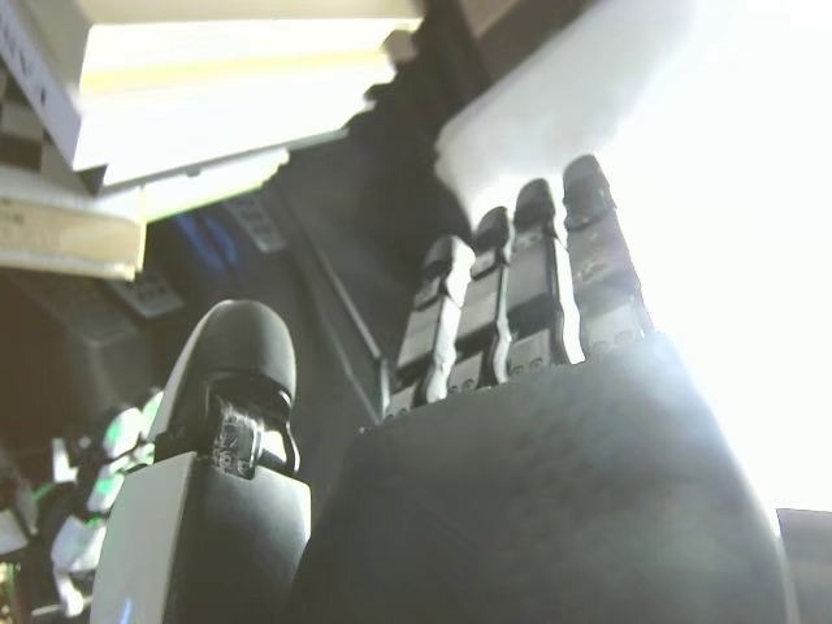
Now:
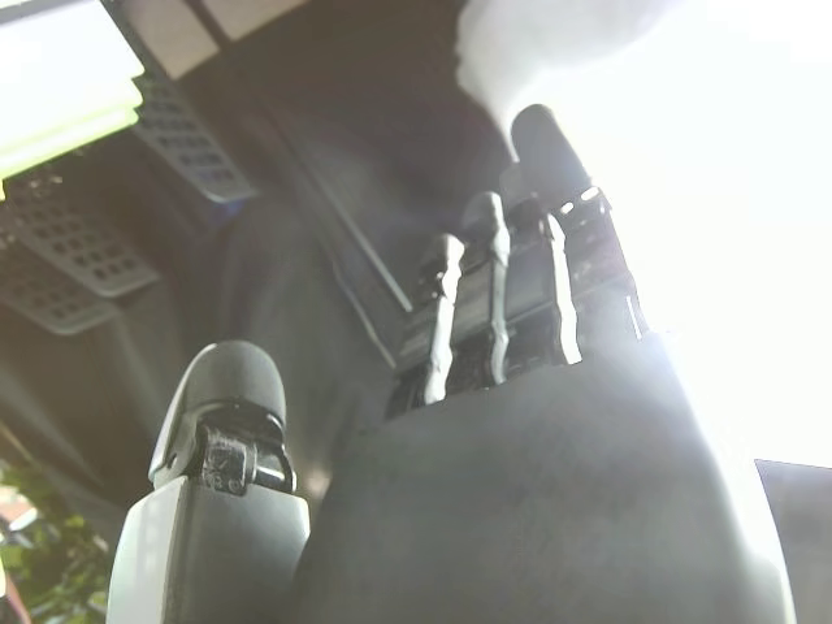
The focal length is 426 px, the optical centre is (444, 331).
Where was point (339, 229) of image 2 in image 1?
[321, 277]
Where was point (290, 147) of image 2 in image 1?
[286, 204]
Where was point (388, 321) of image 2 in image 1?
[355, 361]
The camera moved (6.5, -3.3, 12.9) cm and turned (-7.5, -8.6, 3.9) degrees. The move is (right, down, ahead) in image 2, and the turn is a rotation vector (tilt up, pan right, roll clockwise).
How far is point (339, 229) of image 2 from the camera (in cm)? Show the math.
In image 1: (321, 277)
Lens distortion: small
Corrected for the turn = (321, 277) rotated by (7.5, 8.6, -3.9) degrees = (381, 228)
Parallax in x = 381 - 339 = 42 px
Pixels from centre = 381 - 444 = -63 px
Depth = (focal length × move right - pixels from centre × move ahead) / parallax = (426 × 6.5 - (-63) × 12.9) / 42 = (2769 - (-812.7)) / 42 = 3581.7 / 42 = 85.3 cm
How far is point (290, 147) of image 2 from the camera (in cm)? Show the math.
In image 1: (286, 204)
Lens distortion: small
Corrected for the turn = (286, 204) rotated by (7.5, 8.6, -3.9) degrees = (340, 157)
Parallax in x = 340 - 290 = 50 px
Pixels from centre = 340 - 444 = -104 px
Depth = (focal length × move right - pixels from centre × move ahead) / parallax = (426 × 6.5 - (-104) × 12.9) / 50 = (2769 - (-1341.6)) / 50 = 4110.6 / 50 = 82.2 cm
